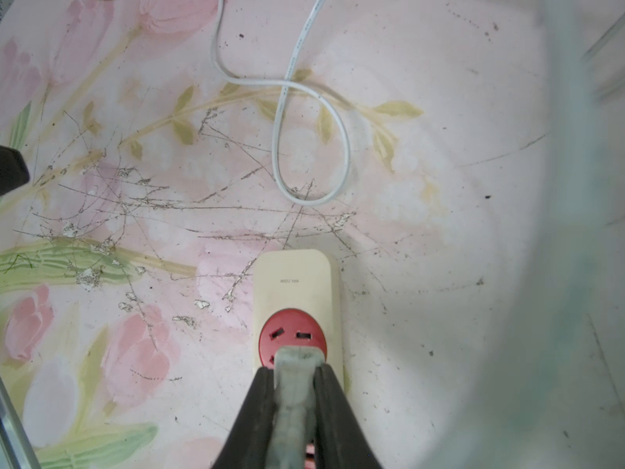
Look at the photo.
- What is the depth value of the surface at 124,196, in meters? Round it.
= 0.22
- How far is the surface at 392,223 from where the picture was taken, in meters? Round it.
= 0.17
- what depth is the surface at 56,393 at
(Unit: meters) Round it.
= 0.20
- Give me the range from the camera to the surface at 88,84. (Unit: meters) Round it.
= 0.24
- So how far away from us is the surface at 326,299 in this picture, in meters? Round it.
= 0.14
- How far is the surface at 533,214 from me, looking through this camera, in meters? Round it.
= 0.15
